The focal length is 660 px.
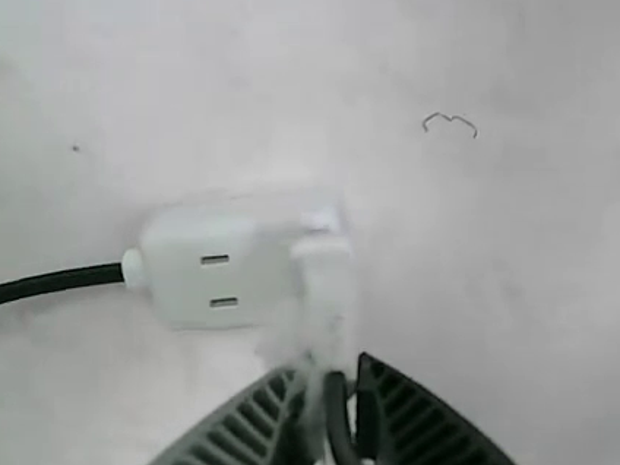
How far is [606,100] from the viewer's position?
143 millimetres

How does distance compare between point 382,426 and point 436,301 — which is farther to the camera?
point 436,301

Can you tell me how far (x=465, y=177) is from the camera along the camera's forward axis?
158 millimetres

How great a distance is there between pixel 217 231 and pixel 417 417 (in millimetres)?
70

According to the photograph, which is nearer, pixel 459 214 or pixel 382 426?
pixel 382 426

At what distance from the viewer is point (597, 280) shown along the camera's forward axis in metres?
0.173

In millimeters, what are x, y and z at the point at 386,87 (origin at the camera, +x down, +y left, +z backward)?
(-32, -17, -146)

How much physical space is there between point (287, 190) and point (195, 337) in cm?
5.8

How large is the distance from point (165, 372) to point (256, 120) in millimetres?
90

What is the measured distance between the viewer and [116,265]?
178 mm

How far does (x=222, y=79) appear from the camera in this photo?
149 mm

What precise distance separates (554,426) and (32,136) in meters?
0.172

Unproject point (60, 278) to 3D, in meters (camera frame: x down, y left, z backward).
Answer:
(0.012, 0.065, -0.179)

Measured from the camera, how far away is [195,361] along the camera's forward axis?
7.91 inches

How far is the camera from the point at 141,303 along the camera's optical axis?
0.624 feet

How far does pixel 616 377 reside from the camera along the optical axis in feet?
0.637

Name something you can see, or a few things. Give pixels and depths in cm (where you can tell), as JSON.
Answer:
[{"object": "white two-prong plug", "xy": [323, 269]}, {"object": "white outlet socket", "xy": [211, 282], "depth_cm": 16.8}, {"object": "worktop", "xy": [604, 198], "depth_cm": 15.8}]
